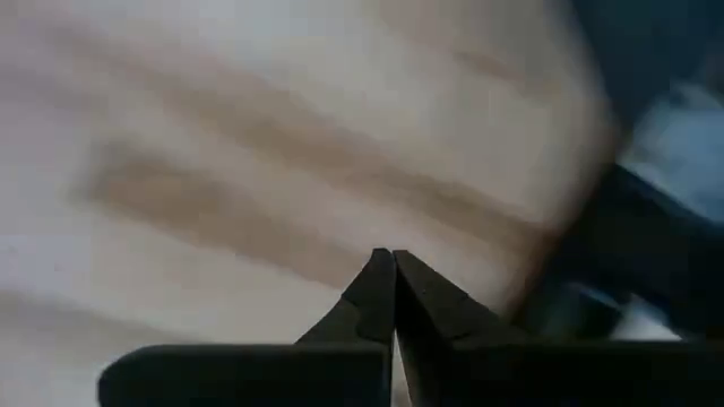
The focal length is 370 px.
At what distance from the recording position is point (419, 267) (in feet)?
0.296

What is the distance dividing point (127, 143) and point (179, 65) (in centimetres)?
3.5

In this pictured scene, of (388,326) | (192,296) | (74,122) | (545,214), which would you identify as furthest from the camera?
(545,214)

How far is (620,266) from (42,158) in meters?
0.242

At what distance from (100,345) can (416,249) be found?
0.462ft

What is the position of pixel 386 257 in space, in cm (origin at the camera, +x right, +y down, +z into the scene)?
(0.7, 1.4, 9.8)

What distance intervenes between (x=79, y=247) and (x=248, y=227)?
64 millimetres

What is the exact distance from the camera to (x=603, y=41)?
16.5 centimetres

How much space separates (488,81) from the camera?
158 millimetres

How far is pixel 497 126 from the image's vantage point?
0.164 m

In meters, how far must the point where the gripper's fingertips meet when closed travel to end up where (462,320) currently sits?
0.045

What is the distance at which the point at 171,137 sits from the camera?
13.8 cm

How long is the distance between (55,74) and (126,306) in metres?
0.091

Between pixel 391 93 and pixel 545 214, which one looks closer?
pixel 391 93

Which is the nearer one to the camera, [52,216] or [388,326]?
[388,326]

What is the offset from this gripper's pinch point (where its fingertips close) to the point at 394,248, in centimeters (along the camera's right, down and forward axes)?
(0.5, 0.1, 5.8)

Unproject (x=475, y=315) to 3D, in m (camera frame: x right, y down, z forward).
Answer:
(0.021, 0.020, 0.066)

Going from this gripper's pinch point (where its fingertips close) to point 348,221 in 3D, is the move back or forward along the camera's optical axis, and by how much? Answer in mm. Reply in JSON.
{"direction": "forward", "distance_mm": 51}

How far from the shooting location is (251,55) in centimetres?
13.7

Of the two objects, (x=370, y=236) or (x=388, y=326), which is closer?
(x=388, y=326)

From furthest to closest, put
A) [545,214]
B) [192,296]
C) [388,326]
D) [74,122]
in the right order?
[545,214] > [192,296] > [74,122] > [388,326]

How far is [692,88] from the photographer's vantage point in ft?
0.590

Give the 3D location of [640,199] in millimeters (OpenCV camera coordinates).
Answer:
(137, -3, 178)

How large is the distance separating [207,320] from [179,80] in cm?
9.9

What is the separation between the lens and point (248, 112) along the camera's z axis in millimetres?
142

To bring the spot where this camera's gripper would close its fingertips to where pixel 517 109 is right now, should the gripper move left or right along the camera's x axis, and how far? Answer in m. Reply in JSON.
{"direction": "right", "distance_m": 0.060}

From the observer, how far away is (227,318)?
0.522 feet
